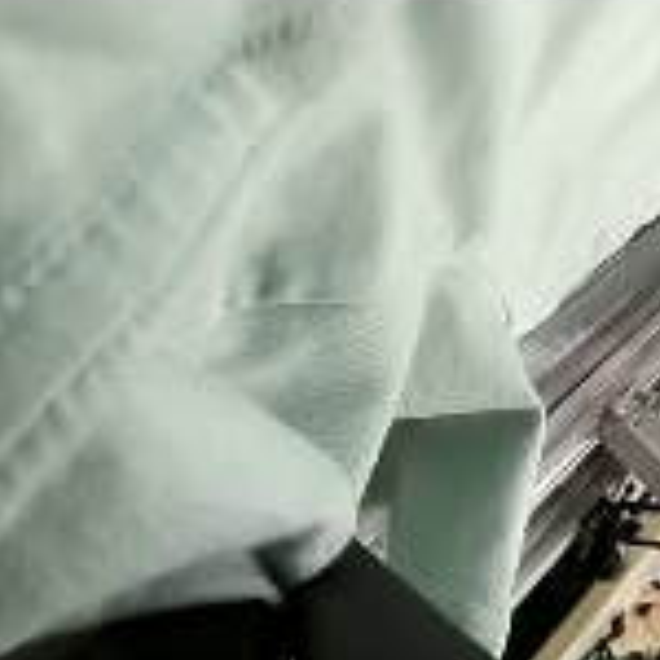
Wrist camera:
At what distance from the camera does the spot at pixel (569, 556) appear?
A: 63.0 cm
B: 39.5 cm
A

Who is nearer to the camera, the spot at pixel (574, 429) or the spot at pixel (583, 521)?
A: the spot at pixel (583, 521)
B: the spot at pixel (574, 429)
B

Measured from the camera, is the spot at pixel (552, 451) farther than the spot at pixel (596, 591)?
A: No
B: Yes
A

